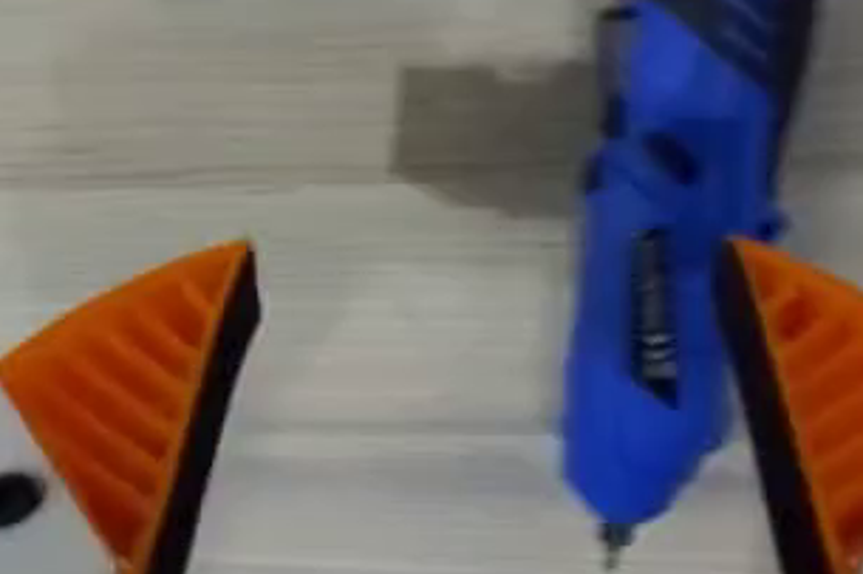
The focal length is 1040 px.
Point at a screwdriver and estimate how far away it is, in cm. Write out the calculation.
Pixel: (683, 270)
Endpoints: (587, 166), (778, 196)
Size in pixels = sqrt((778 - 587)^2 + (196 - 166)^2) = 193 px
Actual size: about 5.1 cm
Distance from the camera = focal length * actual size / size in pixels = 1040 * 5.1 / 193 = 27.5 cm
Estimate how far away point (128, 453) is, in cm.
14.8
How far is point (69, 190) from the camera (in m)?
0.34
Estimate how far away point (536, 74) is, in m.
0.31
